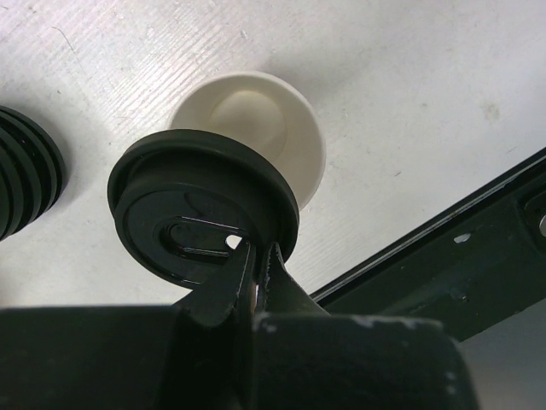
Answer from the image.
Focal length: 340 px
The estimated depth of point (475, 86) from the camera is 25.9 centimeters.
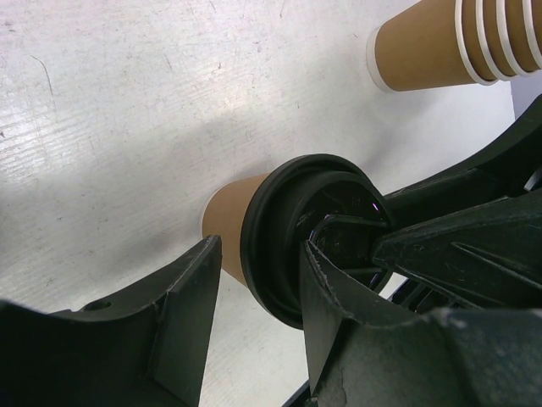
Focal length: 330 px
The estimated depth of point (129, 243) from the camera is 20.4 centimeters.
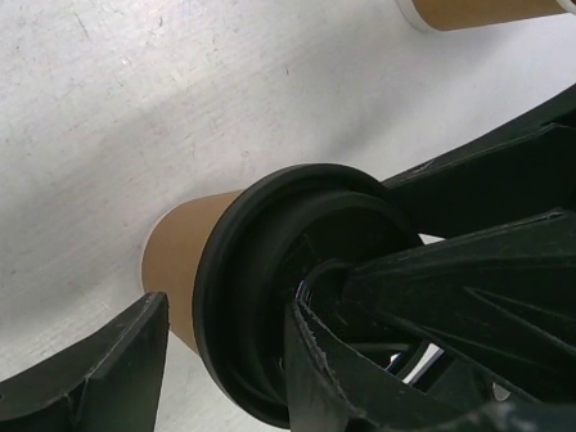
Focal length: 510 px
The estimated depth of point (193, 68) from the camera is 23.7 centimeters.
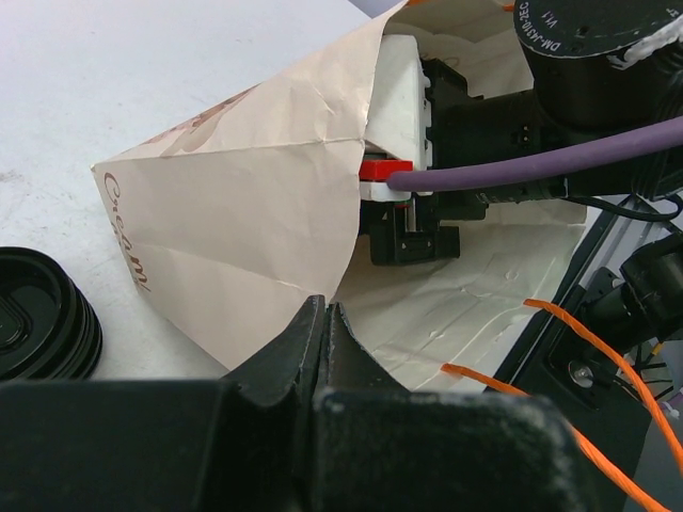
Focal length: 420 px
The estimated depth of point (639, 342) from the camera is 44.4 centimeters.
